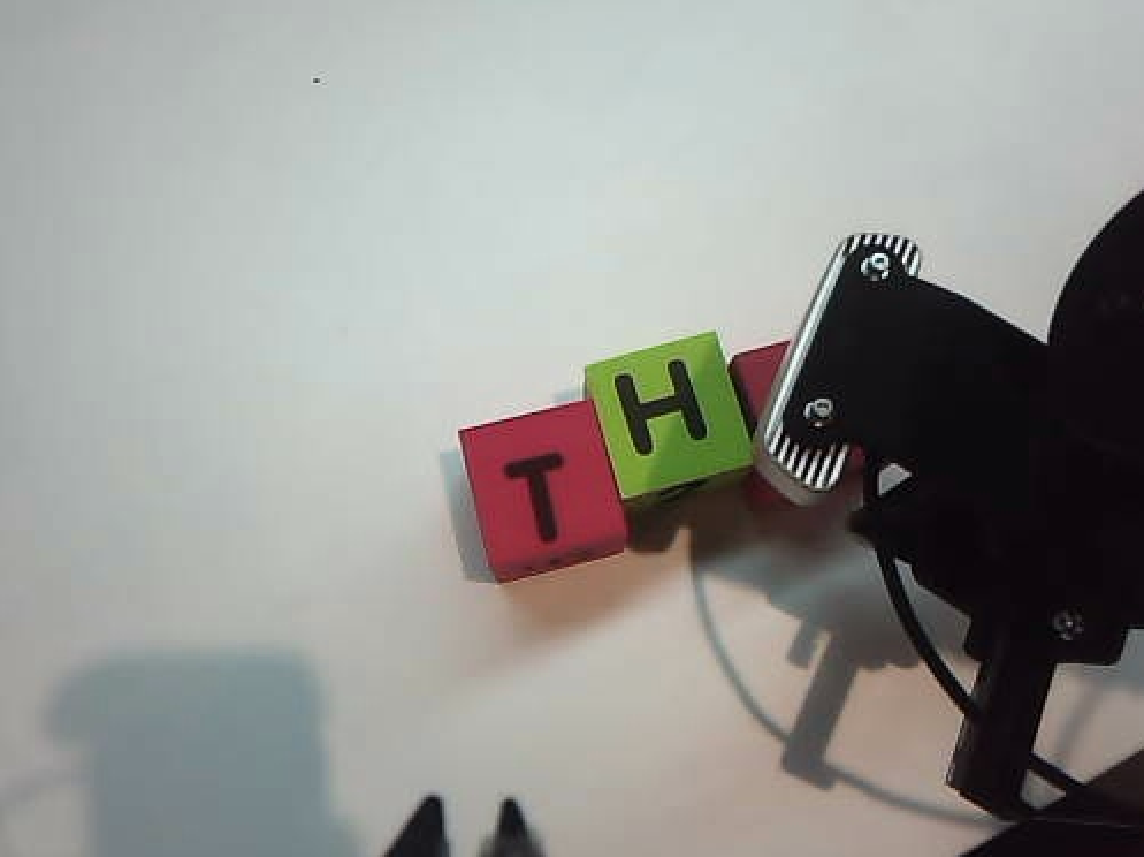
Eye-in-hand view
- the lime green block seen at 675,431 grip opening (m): 0.049
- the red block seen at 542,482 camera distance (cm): 36.7
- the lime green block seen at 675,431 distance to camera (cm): 37.1
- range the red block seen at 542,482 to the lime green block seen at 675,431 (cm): 5.1
